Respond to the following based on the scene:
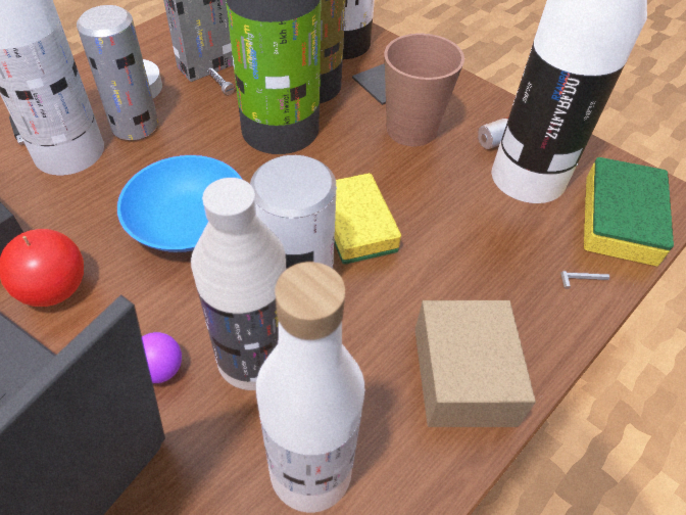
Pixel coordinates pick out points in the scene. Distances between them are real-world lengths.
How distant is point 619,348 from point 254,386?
1004mm

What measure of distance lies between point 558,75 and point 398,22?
159.5cm

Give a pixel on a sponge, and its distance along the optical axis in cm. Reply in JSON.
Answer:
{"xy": [362, 221], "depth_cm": 55.4}

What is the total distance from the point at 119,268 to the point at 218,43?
31.8 cm

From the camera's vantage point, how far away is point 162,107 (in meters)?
0.685

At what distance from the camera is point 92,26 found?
54.7cm

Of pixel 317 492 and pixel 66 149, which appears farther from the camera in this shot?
pixel 66 149

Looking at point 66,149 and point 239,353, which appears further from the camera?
point 66,149

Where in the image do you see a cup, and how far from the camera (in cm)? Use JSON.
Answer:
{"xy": [419, 95], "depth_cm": 59.4}

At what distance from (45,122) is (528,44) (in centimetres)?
169.9

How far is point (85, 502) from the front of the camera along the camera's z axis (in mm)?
356

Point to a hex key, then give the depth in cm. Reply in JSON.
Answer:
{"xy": [581, 276], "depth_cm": 55.2}

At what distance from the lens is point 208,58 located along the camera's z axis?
27.93 inches

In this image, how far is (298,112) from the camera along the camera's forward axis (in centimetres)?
60.7

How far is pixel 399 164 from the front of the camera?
64.0 cm

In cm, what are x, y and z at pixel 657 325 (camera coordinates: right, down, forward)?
(65.2, 14.2, 128.6)

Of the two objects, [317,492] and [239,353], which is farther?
[239,353]

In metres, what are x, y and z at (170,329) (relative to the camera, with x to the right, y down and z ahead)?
(-0.148, 0.062, 0.503)

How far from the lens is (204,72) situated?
71.8 cm

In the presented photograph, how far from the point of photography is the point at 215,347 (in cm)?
43.9
